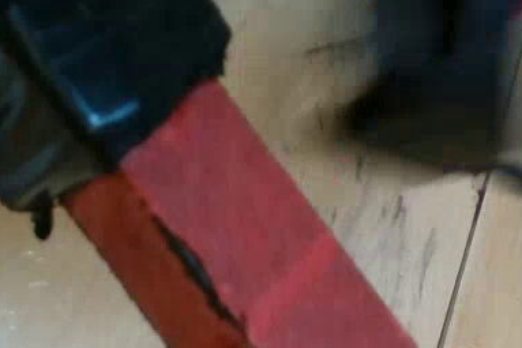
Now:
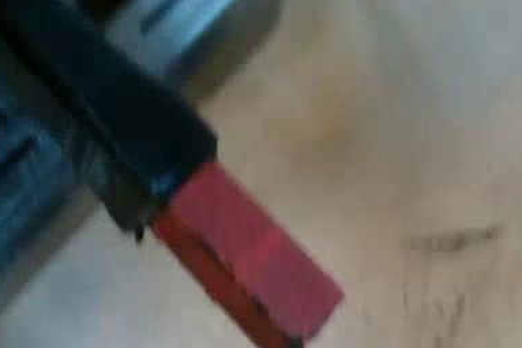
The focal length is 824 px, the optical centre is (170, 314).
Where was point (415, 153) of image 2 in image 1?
out of view
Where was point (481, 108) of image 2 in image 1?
out of view
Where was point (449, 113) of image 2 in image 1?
out of view
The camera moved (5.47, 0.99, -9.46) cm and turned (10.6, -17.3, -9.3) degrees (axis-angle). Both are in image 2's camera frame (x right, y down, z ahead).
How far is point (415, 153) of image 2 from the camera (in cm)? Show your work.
Match in image 1: out of view, so can't triangulate
Estimated depth ≈ 46.4 cm
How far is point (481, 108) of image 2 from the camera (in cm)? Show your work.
Match in image 1: out of view, so can't triangulate
Estimated depth ≈ 48.7 cm
